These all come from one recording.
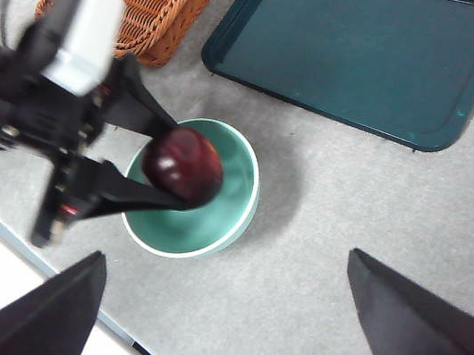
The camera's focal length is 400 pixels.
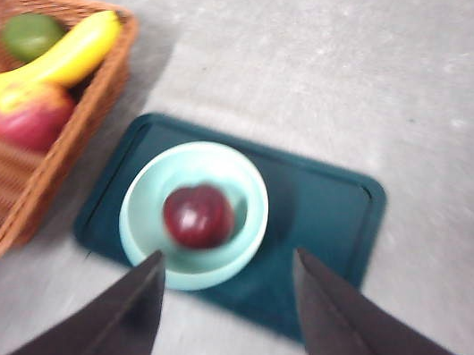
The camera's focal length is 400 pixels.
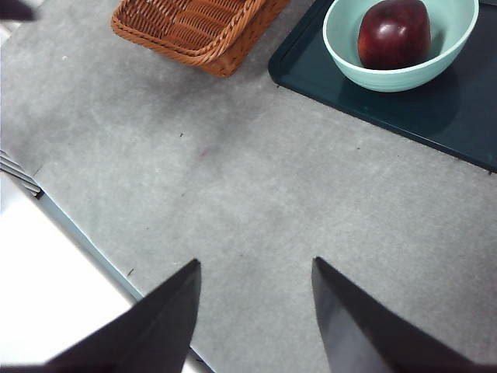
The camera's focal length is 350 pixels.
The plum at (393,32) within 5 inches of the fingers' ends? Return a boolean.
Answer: false
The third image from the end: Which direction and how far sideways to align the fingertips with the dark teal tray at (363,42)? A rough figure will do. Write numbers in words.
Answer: right by five inches
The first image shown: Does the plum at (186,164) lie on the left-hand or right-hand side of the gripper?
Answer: left
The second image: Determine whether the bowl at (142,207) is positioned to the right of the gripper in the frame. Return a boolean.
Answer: false
